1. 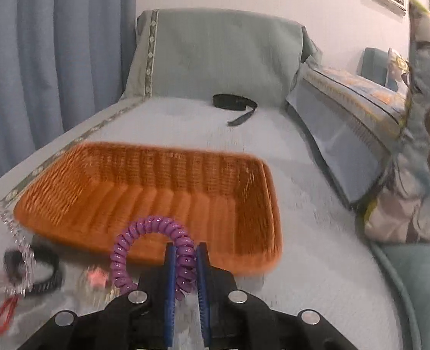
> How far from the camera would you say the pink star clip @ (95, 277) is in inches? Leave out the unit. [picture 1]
8
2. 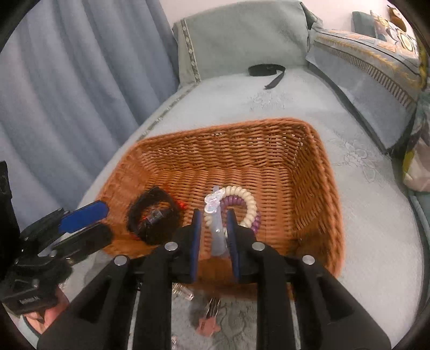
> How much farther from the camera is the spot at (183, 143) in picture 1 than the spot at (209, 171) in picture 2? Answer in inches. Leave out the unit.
11
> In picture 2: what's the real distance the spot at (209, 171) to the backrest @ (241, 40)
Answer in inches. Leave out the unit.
33
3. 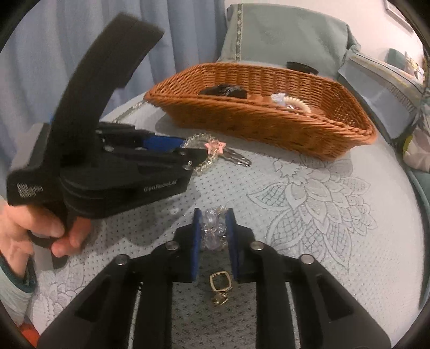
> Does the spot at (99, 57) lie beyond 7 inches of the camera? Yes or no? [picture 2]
yes
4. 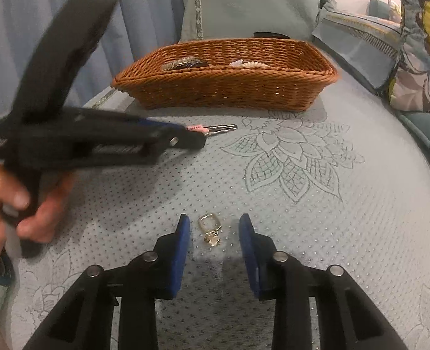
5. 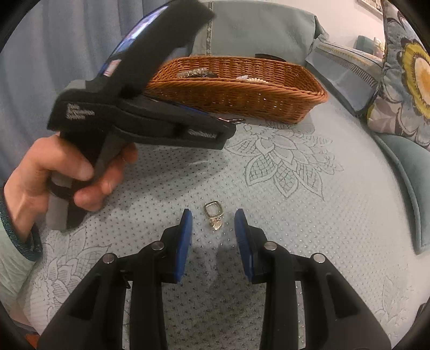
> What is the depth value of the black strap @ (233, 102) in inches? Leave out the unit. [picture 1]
36
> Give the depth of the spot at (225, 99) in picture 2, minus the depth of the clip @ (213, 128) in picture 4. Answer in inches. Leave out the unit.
11
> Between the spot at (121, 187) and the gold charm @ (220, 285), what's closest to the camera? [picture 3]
spot at (121, 187)
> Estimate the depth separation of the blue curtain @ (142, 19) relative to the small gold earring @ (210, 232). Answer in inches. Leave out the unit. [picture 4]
18
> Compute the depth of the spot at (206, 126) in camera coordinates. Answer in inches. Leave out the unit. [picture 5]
4
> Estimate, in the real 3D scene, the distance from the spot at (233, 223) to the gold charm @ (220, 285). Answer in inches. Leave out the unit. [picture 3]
2
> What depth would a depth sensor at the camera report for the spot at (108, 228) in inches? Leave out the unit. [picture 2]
4
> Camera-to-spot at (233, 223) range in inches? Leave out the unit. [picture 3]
4
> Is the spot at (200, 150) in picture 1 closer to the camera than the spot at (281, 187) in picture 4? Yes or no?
no
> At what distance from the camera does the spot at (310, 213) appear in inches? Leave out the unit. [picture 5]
5
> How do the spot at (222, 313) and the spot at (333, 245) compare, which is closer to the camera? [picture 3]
spot at (222, 313)
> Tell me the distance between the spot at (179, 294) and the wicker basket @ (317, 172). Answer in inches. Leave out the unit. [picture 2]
7
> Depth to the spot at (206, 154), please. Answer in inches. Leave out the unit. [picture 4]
7
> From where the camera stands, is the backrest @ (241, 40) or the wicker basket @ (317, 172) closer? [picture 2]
wicker basket
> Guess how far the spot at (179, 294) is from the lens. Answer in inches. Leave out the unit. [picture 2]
6
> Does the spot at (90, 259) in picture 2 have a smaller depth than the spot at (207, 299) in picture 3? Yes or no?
no
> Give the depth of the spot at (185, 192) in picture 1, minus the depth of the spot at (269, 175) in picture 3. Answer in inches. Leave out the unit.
7
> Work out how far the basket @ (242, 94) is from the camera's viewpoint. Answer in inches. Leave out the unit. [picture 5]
7
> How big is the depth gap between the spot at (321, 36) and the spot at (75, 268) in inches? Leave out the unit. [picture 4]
20
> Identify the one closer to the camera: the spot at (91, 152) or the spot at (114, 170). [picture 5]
spot at (91, 152)
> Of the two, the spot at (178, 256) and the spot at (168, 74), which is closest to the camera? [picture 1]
spot at (178, 256)
